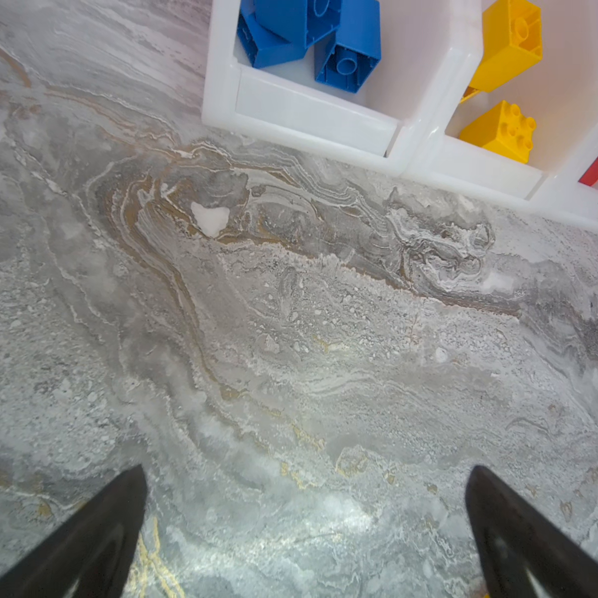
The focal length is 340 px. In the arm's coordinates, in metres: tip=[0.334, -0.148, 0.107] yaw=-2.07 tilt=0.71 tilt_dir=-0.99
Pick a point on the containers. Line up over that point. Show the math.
Containers: pixel (312, 118)
Going straight down, the gripper lands at: (235, 419)
Error right in the picture ≈ 0.029 m
Error up in the picture ≈ 0.148 m
Picture right, in the arm's axes = (cos(yaw), sin(yaw)) = (cos(-2.07), sin(-2.07)) = (-0.479, -0.878)
Picture up, in the arm's axes = (-sin(yaw), cos(yaw)) = (0.878, -0.479)
Move = error right × picture right + error up × picture up = 0.029 × (-0.479, -0.878) + 0.148 × (0.878, -0.479) = (0.116, -0.096) m
Goal = tip + move = (0.334, -0.148) + (0.116, -0.096) = (0.450, -0.244) m
Length of the move = √(0.116² + (-0.096)²) = 0.151 m
Lined up to begin with (within 0.02 m)? 0.151 ≥ 0.02, so no
